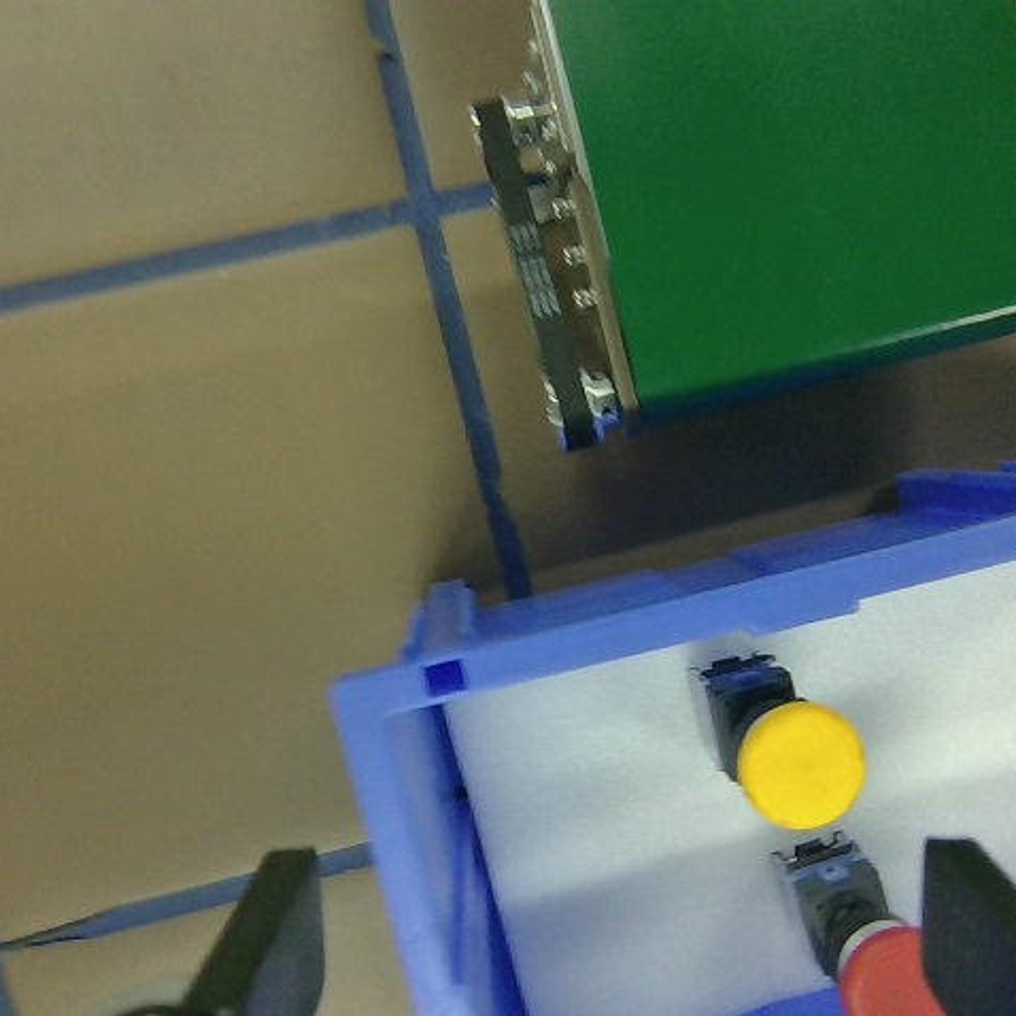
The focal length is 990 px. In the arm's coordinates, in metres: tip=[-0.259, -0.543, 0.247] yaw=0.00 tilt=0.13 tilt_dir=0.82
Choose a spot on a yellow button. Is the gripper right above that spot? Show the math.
Yellow button: at (800, 759)
Where the gripper would land: (522, 647)
Gap right in the picture ≈ 0.075 m
Gap up in the picture ≈ -0.020 m
Picture right, in the arm's axes = (cos(yaw), sin(yaw)) = (cos(0.00), sin(0.00)) = (1.000, 0.000)
Picture up, in the arm's axes = (-sin(yaw), cos(yaw)) = (0.000, 1.000)
Move = gap right · picture right + gap up · picture up = 0.075 · (1.000, 0.000) + (-0.020) · (0.000, 1.000) = (0.075, -0.020) m
New position = tip + move = (-0.259, -0.543) + (0.075, -0.020) = (-0.184, -0.563) m
Length of the move = √(0.075² + (-0.020)²) = 0.078 m
Lined up (within 0.02 m)? 0.078 ≥ 0.02, so no
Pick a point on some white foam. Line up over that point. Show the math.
White foam: at (978, 681)
Where the gripper would land: (522, 647)
Gap right in the picture ≈ 0.173 m
Gap up in the picture ≈ -0.014 m
Picture right, in the arm's axes = (cos(yaw), sin(yaw)) = (cos(0.00), sin(0.00)) = (1.000, 0.000)
Picture up, in the arm's axes = (-sin(yaw), cos(yaw)) = (0.000, 1.000)
Move = gap right · picture right + gap up · picture up = 0.173 · (1.000, 0.000) + (-0.014) · (0.000, 1.000) = (0.173, -0.014) m
New position = tip + move = (-0.259, -0.543) + (0.173, -0.014) = (-0.086, -0.557) m
Length of the move = √(0.173² + (-0.014)²) = 0.174 m
Already lined up (within 0.02 m)? 0.174 ≥ 0.02, so no
